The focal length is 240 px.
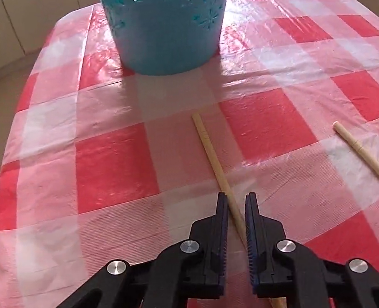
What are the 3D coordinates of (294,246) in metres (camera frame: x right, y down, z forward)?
(0.036, 0.034, 0.074)

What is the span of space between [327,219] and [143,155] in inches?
4.73

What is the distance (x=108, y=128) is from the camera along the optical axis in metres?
0.166

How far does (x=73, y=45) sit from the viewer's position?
232 mm

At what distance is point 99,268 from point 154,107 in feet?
0.380

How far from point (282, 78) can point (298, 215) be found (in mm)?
115

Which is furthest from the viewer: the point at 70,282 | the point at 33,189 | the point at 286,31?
the point at 286,31

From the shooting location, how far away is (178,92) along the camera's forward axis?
0.179 metres

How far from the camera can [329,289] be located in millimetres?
61

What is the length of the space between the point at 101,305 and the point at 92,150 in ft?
0.384

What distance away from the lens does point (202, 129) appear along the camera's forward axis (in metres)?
0.159

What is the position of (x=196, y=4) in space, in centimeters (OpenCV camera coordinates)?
(0.1, -10.2, 13.9)

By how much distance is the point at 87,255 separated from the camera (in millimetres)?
119

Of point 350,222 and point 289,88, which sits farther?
point 289,88

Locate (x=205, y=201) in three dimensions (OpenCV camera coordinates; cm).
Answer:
(0.9, 2.7, 13.2)

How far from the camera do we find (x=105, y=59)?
21.1 centimetres

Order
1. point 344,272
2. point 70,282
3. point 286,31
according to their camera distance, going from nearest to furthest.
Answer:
point 344,272 → point 70,282 → point 286,31

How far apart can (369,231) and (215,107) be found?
0.136 metres

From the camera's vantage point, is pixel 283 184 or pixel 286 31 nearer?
pixel 283 184

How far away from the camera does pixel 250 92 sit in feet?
0.570

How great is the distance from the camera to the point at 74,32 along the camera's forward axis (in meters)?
0.250

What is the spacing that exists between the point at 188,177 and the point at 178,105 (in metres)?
0.059

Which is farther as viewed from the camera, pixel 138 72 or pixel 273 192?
pixel 138 72
